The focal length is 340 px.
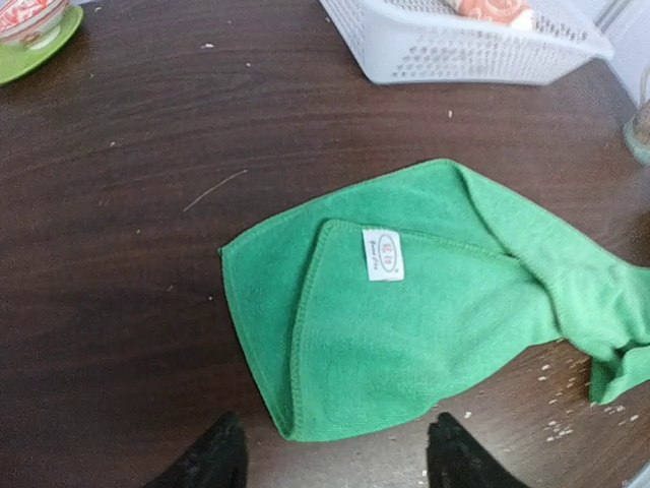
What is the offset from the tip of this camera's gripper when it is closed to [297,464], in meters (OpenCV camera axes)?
(-0.023, 0.076, 0.091)

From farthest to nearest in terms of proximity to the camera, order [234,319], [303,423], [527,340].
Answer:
[527,340]
[234,319]
[303,423]

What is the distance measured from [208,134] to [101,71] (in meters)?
0.17

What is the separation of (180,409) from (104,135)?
228 mm

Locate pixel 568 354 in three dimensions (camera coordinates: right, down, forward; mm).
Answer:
(201, 85, 238)

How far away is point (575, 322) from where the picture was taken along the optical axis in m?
0.23

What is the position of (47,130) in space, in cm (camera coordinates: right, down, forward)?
(-26.9, -11.6, 23.0)

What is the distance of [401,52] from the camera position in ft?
0.79

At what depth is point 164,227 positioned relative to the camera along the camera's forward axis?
22.1 centimetres

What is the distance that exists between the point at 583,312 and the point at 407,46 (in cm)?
26.3

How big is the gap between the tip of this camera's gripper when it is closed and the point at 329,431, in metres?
0.11

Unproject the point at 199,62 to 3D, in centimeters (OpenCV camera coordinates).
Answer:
(-12.9, -18.5, 27.8)

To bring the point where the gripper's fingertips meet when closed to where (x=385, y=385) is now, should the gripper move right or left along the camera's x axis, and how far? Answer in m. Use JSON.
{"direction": "right", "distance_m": 0.032}

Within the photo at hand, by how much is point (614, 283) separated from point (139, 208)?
0.43 metres

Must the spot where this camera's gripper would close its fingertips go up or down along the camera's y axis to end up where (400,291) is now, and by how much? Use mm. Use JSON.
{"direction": "up", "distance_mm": 28}

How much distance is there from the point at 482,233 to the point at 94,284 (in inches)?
11.54

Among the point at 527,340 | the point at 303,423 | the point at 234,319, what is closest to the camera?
the point at 303,423

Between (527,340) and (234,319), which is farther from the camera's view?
(527,340)

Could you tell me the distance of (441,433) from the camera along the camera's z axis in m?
0.08

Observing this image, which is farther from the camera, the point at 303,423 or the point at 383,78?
the point at 383,78

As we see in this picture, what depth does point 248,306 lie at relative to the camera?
0.21 meters

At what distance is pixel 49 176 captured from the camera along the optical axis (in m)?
0.22

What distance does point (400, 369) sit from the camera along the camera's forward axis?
0.21 meters

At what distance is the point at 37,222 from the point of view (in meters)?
0.20

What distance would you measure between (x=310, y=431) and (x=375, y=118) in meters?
0.25

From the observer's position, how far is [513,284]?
9.42 inches

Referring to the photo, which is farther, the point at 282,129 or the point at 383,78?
the point at 383,78
